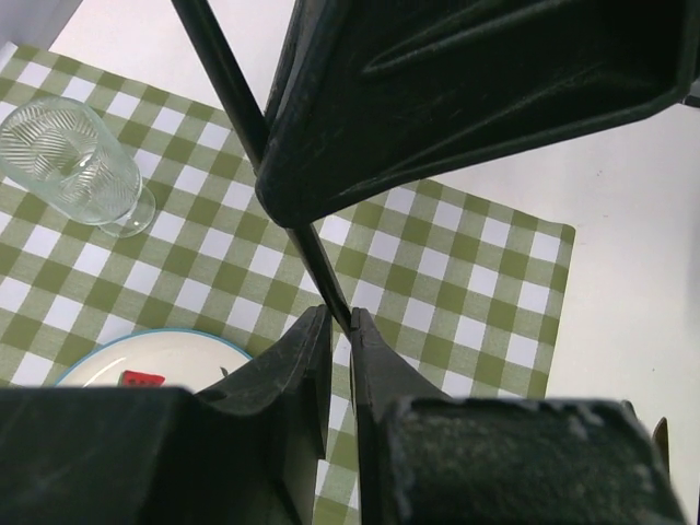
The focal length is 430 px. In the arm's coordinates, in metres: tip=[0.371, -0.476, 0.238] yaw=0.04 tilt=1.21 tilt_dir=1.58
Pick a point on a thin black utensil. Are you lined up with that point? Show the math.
Thin black utensil: at (235, 93)
Where the gripper would land if lowered straight down: (341, 313)
Error right in the image ≈ -0.024 m
Error up in the image ≈ 0.026 m
Image right, in the arm's axes = (cos(yaw), sin(yaw)) = (cos(0.04), sin(0.04)) = (0.999, 0.040)
Image up, in the arm's axes = (-sin(yaw), cos(yaw)) = (-0.040, 0.999)
Move = error right · image right + error up · image up = -0.024 · (0.999, 0.040) + 0.026 · (-0.040, 0.999) = (-0.025, 0.025) m
Goal = tip + move = (0.371, -0.476) + (-0.025, 0.025) = (0.346, -0.451) m
Distance to move = √((-0.025)² + 0.025²) = 0.035 m
Lined up (within 0.02 m)? 0.035 ≥ 0.02, so no
